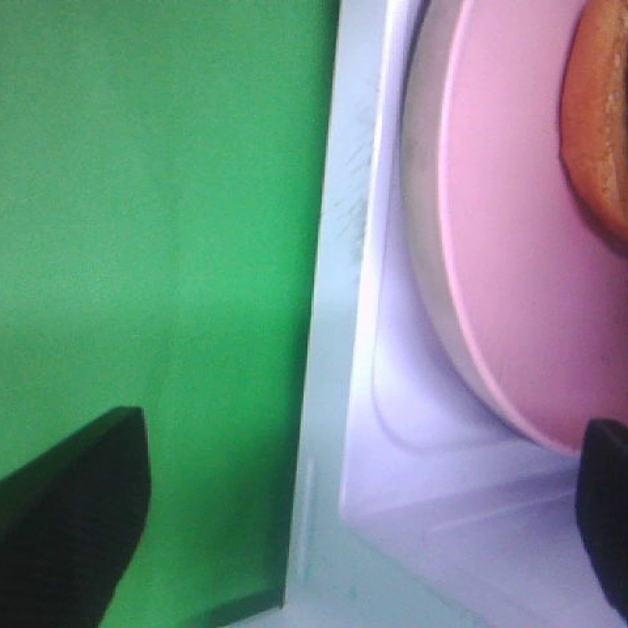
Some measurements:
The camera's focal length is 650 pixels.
Horizontally in the image, which side of the gripper is the pink plate near [568, 326] on? Answer: Right.
Assess: does a 0.062 m forward motion of the gripper take the fingertips past the pink plate near [568, 326]? Reply YES or NO. Answer: NO.
